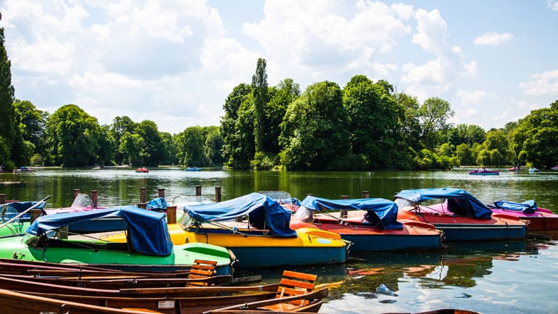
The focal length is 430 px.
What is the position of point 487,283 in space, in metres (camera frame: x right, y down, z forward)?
(6.97, 4.22, 14.52)

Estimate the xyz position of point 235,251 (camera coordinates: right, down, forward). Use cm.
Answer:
(-157, 338, 1554)

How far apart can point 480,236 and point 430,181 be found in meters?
35.0

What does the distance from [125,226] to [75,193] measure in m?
9.65

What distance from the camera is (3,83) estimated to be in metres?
69.1

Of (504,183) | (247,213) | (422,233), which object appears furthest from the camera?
(504,183)

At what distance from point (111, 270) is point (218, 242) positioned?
470 centimetres

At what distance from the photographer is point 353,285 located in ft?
45.8

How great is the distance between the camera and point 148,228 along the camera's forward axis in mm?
13031

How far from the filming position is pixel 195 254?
13625mm

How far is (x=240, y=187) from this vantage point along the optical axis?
48781mm

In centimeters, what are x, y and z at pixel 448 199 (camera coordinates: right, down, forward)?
(850, 211, 2178)

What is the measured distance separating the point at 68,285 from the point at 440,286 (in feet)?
36.0

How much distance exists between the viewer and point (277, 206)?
16.4 meters

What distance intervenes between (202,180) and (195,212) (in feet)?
169

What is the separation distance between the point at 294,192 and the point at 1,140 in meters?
44.9

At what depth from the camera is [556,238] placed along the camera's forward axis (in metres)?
22.8

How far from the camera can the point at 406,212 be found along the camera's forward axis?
22.0 m

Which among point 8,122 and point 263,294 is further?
point 8,122

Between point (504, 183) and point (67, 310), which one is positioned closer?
point (67, 310)

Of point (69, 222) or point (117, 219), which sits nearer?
point (69, 222)

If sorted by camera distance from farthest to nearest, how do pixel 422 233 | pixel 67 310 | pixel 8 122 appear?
pixel 8 122 → pixel 422 233 → pixel 67 310

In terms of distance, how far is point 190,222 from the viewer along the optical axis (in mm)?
16438
